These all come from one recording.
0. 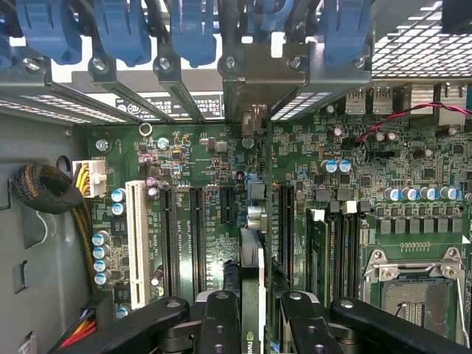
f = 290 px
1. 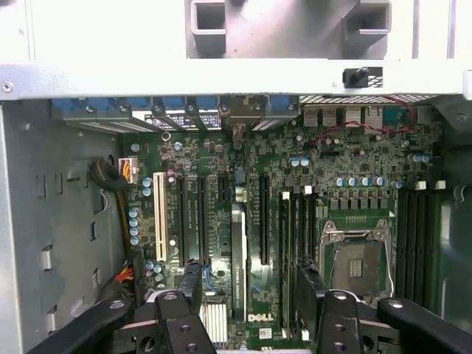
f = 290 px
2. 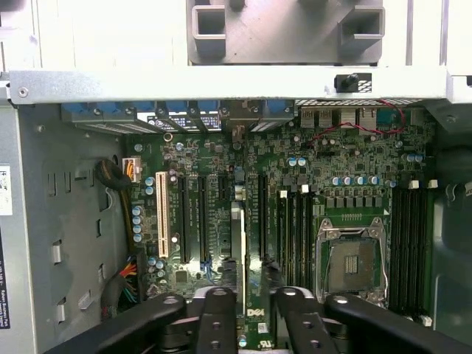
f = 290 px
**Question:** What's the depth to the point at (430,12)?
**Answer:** 314 mm.

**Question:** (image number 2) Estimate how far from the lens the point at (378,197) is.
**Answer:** 303 mm.

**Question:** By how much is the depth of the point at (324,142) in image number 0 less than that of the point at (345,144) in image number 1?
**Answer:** 89 mm.

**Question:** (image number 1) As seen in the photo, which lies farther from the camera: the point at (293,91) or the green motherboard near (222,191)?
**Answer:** The green motherboard near (222,191).

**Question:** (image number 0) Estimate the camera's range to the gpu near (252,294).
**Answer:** 126 mm.

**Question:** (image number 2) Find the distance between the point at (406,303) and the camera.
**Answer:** 316 mm.

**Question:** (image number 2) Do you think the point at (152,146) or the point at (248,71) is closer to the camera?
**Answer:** The point at (248,71).

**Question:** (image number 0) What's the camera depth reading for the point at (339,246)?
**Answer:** 205 mm.

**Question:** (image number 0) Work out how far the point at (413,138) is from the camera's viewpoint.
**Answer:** 203 mm.

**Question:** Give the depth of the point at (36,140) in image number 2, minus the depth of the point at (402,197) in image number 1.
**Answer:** -133 mm.

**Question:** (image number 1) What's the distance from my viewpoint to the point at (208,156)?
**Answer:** 287 mm.

